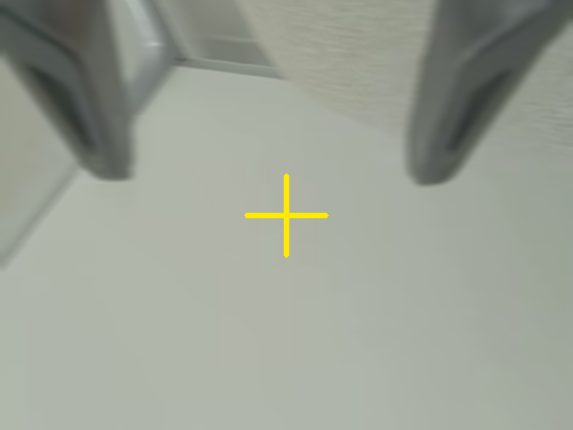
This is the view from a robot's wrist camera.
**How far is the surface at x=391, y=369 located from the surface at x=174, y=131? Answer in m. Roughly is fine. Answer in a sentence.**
That's roughly 0.45 m.

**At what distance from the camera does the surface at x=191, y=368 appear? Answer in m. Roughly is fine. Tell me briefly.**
Close to 0.71 m.

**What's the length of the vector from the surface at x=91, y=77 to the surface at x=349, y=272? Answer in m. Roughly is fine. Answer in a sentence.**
That's roughly 0.62 m.

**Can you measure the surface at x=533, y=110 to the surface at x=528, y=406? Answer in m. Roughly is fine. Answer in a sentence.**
The distance is about 0.31 m.

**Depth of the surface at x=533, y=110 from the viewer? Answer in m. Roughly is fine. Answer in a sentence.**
It's roughly 0.35 m from the lens.

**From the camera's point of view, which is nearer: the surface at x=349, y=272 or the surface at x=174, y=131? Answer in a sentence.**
That would be the surface at x=349, y=272.

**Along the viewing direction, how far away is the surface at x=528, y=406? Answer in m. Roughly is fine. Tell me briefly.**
Roughly 0.57 m from the viewpoint.

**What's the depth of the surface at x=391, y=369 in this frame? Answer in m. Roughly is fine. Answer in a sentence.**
The camera is 0.63 m from the surface at x=391, y=369.

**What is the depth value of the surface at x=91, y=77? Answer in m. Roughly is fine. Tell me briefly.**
0.09 m or so.

